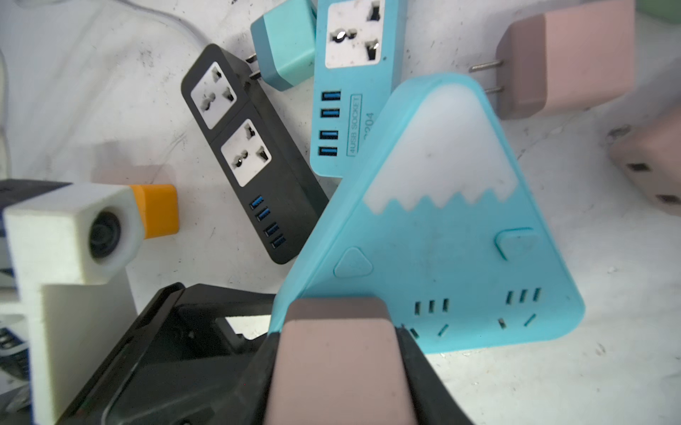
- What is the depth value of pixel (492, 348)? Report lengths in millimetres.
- 154 mm
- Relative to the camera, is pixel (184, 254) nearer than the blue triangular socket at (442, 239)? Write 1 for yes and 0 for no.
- 0
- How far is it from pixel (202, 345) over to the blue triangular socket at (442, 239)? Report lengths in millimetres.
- 147 mm
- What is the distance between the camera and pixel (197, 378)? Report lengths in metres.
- 0.099 m
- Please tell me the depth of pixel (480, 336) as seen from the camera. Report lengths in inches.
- 4.2 in
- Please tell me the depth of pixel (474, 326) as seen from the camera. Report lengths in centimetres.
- 10.5 cm
